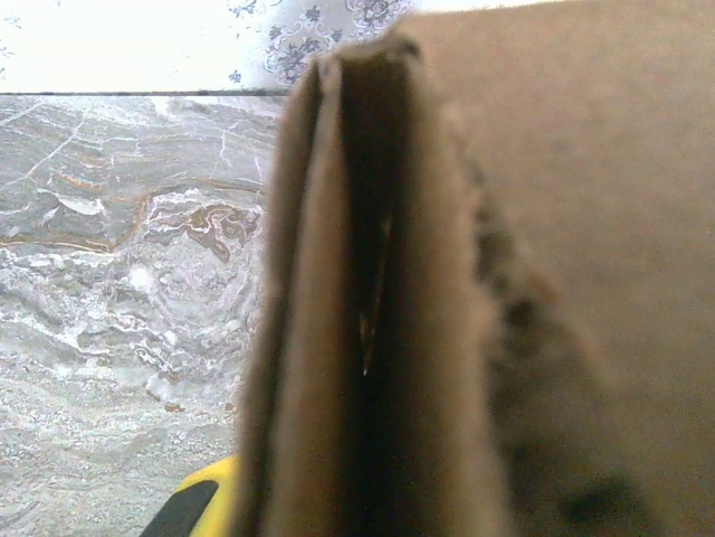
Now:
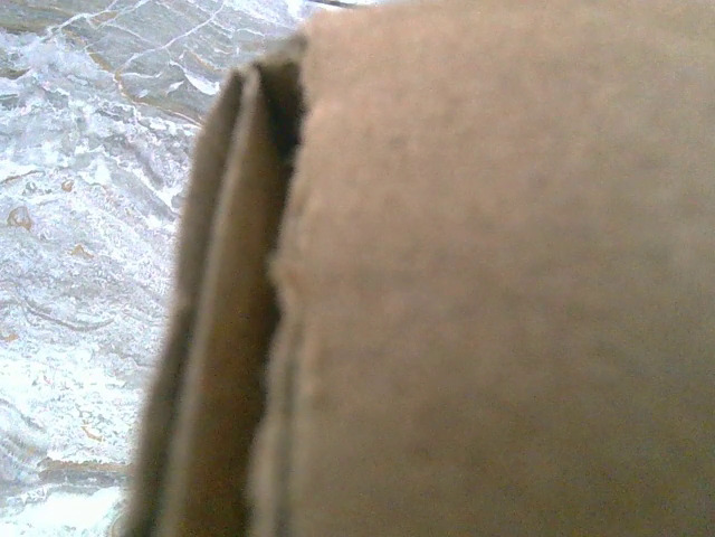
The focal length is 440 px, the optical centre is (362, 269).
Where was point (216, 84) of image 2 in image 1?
[97, 202]
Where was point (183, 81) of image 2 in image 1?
[58, 206]
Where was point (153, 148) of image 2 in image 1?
[41, 288]
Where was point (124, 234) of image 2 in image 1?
[29, 395]
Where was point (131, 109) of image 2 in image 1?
[3, 252]
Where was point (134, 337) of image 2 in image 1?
[70, 511]
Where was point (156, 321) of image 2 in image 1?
[93, 482]
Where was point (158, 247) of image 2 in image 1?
[74, 398]
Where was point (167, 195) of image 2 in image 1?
[70, 336]
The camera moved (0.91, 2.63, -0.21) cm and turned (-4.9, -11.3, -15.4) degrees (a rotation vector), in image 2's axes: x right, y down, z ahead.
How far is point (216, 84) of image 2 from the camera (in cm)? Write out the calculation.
In image 1: (97, 202)
Lens distortion: small
With the camera's turn undone = (97, 202) rotated by (4.9, 11.3, 15.4) degrees = (228, 118)
Disparity in y = 118 − 84 = 34 px
Pixels from centre = 118 − 269 = -151 px
Depth = (focal length × move down − pixels from centre × move ahead) ÷ disparity = (440 × 2.63 − (-151) × (-0.21)) ÷ 34 = (1157.2 − 31.71) ÷ 34 = 1125.49 ÷ 34 = 33.1 cm
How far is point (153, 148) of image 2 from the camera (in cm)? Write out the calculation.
In image 1: (41, 288)
Lens distortion: small
With the camera's turn undone = (41, 288) rotated by (4.9, 11.3, 15.4) degrees = (166, 184)
Disparity in y = 184 − 148 = 36 px
Pixels from centre = 184 − 269 = -85 px
Depth = (focal length × move down − pixels from centre × move ahead) ÷ disparity = (440 × 2.63 − (-85) × (-0.21)) ÷ 36 = (1157.2 − 17.85) ÷ 36 = 1139.35 ÷ 36 = 31.6 cm
